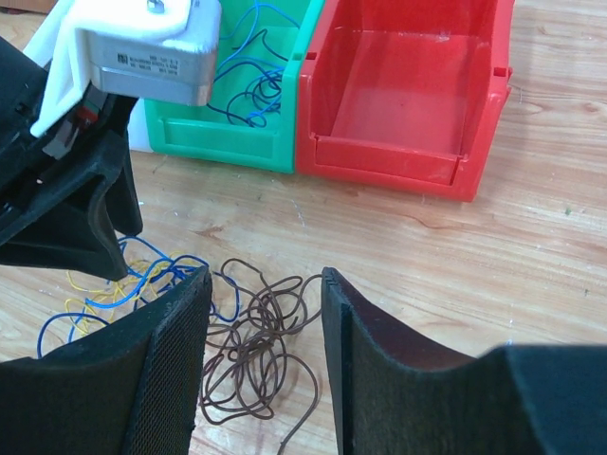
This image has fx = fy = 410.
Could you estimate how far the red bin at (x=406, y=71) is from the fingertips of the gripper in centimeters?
~26.6 centimetres
